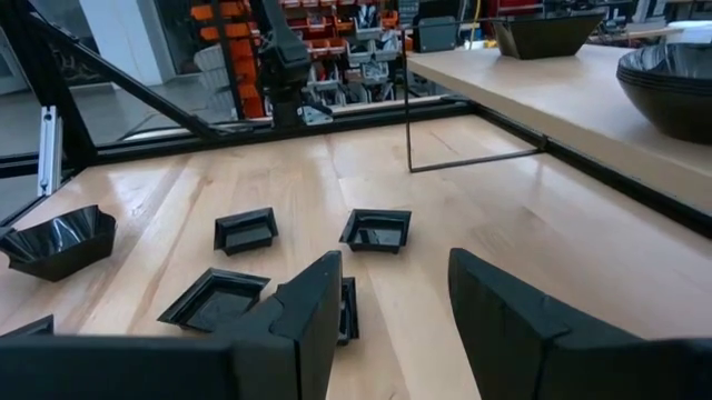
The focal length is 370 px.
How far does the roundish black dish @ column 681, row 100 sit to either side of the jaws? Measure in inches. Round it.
right: 5

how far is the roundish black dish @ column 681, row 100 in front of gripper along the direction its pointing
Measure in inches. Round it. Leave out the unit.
2

